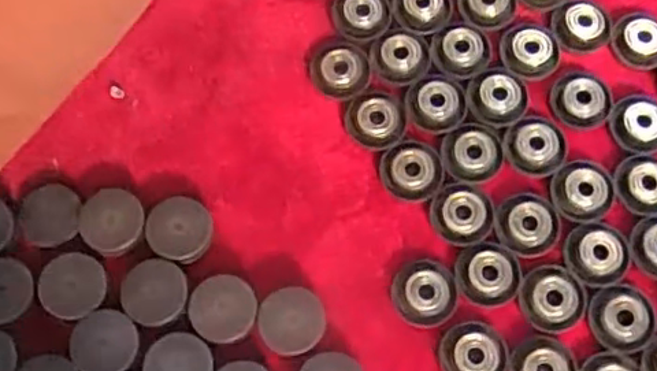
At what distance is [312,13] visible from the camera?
0.447 meters

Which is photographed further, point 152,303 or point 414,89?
point 414,89

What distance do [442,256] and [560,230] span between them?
0.062 meters

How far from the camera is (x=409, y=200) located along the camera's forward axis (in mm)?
408

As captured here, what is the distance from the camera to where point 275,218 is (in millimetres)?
410

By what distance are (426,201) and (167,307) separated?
0.142 meters

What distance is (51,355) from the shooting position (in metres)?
0.377

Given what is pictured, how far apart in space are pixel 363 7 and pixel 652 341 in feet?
0.766

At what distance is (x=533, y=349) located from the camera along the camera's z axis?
1.250 ft

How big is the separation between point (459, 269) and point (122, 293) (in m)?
0.169

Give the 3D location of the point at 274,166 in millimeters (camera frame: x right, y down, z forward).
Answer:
(-29, -10, 421)

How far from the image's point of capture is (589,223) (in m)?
0.404

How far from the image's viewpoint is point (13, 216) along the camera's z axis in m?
0.398

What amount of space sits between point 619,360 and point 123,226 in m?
0.254

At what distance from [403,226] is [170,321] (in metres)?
0.127

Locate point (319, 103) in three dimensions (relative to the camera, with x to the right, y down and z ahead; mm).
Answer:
(-5, -45, 430)

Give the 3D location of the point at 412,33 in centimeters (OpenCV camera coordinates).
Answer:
(4.7, -8.5, 43.8)

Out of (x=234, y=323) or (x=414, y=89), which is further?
(x=414, y=89)

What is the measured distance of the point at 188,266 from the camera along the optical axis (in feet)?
1.294

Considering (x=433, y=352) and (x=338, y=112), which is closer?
(x=433, y=352)

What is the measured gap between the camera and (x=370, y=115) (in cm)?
41.9
